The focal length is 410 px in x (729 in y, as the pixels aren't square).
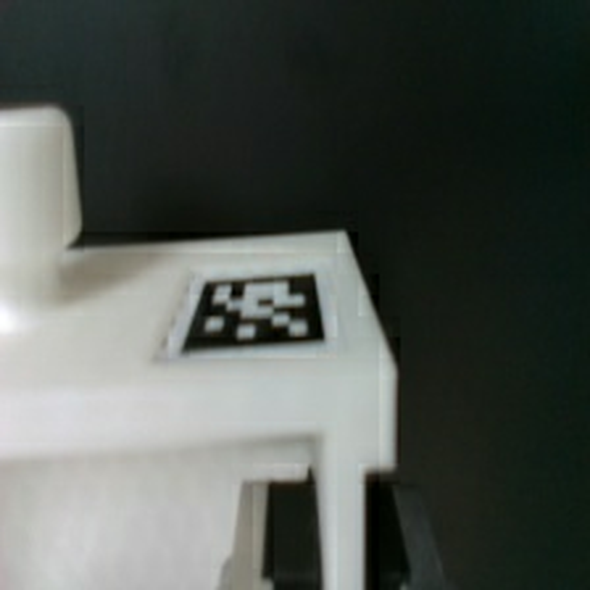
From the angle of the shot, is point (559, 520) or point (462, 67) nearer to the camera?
point (462, 67)

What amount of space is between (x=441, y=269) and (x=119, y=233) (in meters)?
0.079

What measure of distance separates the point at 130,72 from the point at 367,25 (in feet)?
0.176

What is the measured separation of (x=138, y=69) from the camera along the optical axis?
9.4 cm

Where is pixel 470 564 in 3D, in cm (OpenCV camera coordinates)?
(4.9, 4.4, 11.9)

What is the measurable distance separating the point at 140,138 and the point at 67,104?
0.017m

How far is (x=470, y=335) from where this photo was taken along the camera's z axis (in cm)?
10.7

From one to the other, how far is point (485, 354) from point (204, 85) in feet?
0.262

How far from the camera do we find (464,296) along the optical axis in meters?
0.106

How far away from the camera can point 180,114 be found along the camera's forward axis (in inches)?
3.78

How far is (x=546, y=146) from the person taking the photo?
0.327ft

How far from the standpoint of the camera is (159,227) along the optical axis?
10.0cm

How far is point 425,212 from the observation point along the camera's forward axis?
0.333 feet

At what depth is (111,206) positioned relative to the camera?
9.9cm

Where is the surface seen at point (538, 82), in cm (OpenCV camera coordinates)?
(5.6, -2.7, 9.7)

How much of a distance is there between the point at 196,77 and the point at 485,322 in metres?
0.079

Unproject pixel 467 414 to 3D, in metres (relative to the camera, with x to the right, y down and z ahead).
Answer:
(0.045, 0.019, 0.111)

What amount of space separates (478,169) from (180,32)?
2.82 inches

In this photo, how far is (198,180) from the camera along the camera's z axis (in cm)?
9.9

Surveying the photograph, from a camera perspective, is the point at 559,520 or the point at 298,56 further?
the point at 559,520
